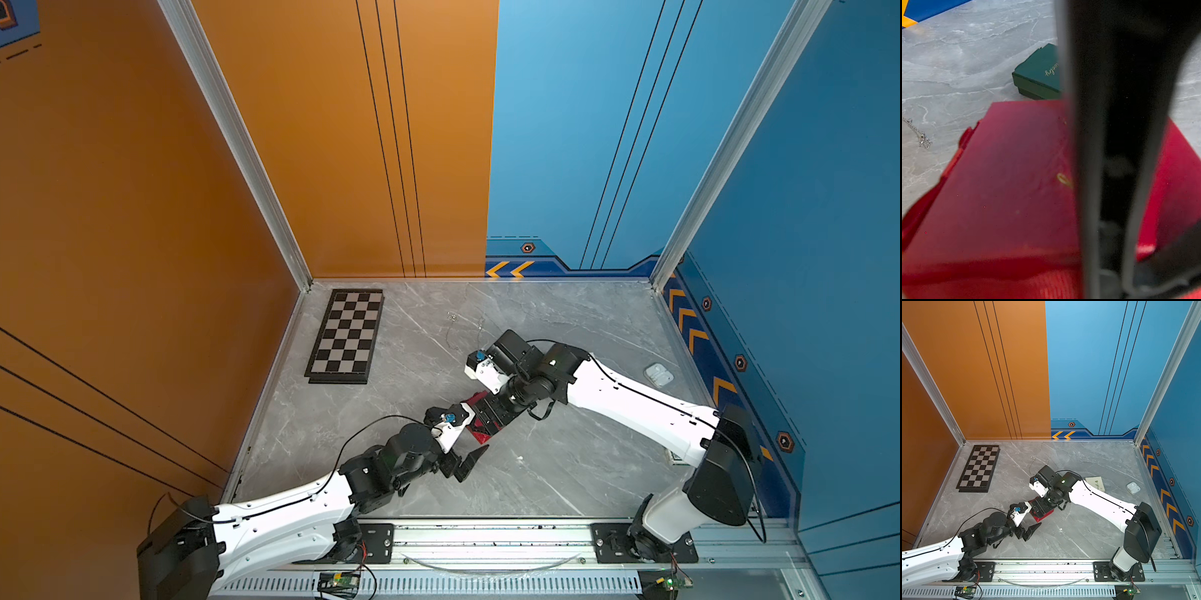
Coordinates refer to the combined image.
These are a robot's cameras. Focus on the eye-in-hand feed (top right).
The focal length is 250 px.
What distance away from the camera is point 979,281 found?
0.059 meters

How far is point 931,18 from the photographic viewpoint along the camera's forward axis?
21.71 inches

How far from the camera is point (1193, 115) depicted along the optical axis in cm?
31.2

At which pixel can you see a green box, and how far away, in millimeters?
[1038,74], 336 millimeters

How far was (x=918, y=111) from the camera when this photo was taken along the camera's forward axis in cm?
36.8

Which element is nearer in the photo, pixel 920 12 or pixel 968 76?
pixel 968 76

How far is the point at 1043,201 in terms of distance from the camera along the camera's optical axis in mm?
69

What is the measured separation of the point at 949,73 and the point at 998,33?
0.132 meters

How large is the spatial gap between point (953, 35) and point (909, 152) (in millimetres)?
273

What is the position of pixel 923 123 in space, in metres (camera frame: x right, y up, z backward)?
(-0.166, 0.033, -0.353)

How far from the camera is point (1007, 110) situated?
4.54 inches

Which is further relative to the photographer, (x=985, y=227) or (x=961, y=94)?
(x=961, y=94)

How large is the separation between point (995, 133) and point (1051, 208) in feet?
0.145

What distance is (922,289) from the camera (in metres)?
0.060

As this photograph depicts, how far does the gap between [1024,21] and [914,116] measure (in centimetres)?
28.0

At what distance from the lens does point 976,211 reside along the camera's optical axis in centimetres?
6.9

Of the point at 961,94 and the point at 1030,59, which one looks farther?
the point at 961,94

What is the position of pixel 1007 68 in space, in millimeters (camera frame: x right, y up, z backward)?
(-68, 123, -414)
